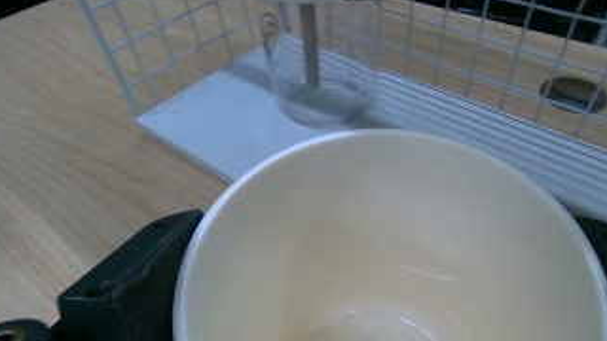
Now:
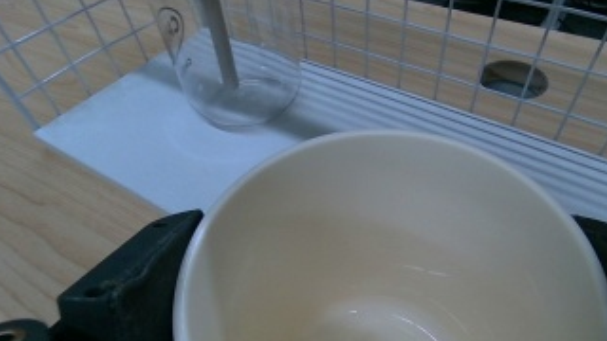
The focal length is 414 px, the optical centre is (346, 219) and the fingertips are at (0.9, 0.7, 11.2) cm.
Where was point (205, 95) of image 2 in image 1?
[288, 94]
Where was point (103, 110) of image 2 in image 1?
[195, 102]
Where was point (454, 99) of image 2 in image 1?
[519, 110]
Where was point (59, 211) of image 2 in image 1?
[155, 187]
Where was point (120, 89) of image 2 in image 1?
[209, 85]
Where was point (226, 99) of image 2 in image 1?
[306, 98]
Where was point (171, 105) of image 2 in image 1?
[257, 100]
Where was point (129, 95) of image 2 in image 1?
[218, 90]
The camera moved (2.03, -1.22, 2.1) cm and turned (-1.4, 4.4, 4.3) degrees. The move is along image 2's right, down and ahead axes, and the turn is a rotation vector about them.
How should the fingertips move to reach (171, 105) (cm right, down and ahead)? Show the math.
Match in image 1: (257, 100)
Lens distortion: small
Without the rotation = (257, 100) rotated by (1.4, -4.4, -4.3) degrees = (213, 95)
Disparity in x = 213 − 171 = 42 px
Pixels from centre = 213 − 346 = -133 px
Depth = (focal length × move right − pixels from centre × move ahead) / disparity = (414 × 2.03 − (-133) × 2.1) / 42 = (840.42 − (-279.3)) / 42 = 1119.72 / 42 = 26.7 cm
Right of the camera = (x − centre x) × depth / focal length = (171 − 346) × 26.7 / 414 = -11.3 cm
Down from the camera = (y − centre y) × depth / focal length = (105 − 219) × 26.7 / 414 = -7.4 cm
Offset = (right, down, depth) − fingertips = (-11.3, -7.4, 26.7) − (0.9, 0.7, 11.2) = (-12.2, -8.1, 15.5) cm
Would closing now pinch that exact spot? no
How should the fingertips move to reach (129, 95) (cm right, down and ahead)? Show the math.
Match in image 1: (218, 90)
Lens distortion: small
Without the rotation = (218, 90) rotated by (1.4, -4.4, -4.3) degrees = (171, 87)
Disparity in x = 171 − 129 = 42 px
Pixels from centre = 171 − 346 = -175 px
Depth = (focal length × move right − pixels from centre × move ahead) / disparity = (414 × 2.03 − (-175) × 2.1) / 42 = (840.42 − (-367.5)) / 42 = 1207.92 / 42 = 28.8 cm
Right of the camera = (x − centre x) × depth / focal length = (129 − 346) × 28.8 / 414 = -15.1 cm
Down from the camera = (y − centre y) × depth / focal length = (95 − 219) × 28.8 / 414 = -8.6 cm
Offset = (right, down, depth) − fingertips = (-15.1, -8.6, 28.8) − (0.9, 0.7, 11.2) = (-16.0, -9.3, 17.6) cm
Would closing now pinch that exact spot? no
